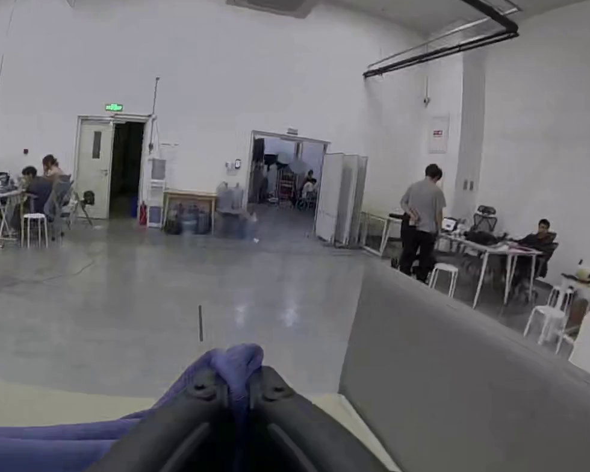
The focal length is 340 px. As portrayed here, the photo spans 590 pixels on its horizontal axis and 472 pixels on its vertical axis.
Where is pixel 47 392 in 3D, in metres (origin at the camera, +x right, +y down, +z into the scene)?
(-0.782, 0.527, 0.836)

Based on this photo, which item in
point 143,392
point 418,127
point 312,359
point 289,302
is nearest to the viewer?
point 143,392

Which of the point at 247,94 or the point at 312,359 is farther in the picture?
the point at 247,94

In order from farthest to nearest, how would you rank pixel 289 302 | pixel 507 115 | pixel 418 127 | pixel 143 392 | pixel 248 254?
pixel 418 127
pixel 507 115
pixel 248 254
pixel 289 302
pixel 143 392

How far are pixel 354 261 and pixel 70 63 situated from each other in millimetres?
6647

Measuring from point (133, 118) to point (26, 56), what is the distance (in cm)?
280.5

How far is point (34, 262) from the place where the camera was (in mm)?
3221

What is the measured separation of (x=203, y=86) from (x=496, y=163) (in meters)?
6.433

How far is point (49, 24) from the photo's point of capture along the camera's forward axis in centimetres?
481.3

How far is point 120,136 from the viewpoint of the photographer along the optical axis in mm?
6147

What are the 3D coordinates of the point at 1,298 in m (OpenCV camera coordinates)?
(-2.522, 0.572, 2.195)

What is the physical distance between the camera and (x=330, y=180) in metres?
6.910

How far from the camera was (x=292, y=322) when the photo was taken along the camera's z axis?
3038 millimetres

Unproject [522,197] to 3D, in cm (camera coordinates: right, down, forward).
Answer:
(466.5, -73.2, 604.8)

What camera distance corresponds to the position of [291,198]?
802.7 cm

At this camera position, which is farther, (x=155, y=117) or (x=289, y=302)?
(x=155, y=117)

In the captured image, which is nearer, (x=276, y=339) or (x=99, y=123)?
(x=276, y=339)

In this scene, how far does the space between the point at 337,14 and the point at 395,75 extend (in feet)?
6.547

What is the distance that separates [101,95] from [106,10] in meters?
1.875

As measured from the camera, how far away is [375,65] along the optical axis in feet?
24.025

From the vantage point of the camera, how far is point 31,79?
16.232 ft

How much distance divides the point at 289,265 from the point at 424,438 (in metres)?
4.255

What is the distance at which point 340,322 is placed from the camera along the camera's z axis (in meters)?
3.205
